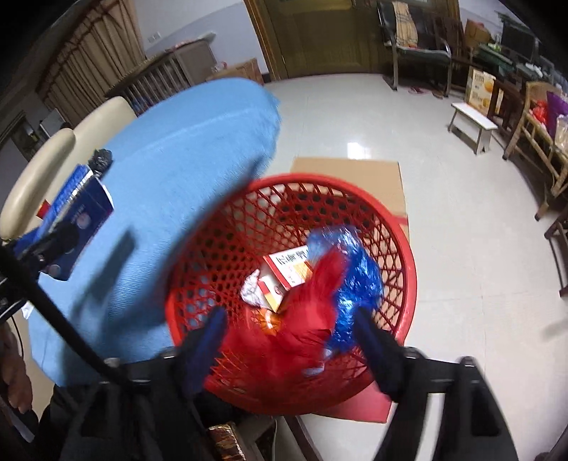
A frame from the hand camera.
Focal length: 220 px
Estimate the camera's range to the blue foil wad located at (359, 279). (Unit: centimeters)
~19.8 cm
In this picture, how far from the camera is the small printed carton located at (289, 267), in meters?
~0.235 m
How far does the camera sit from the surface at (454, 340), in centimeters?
~53.1 cm
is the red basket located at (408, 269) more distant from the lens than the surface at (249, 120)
No
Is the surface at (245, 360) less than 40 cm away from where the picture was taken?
Yes
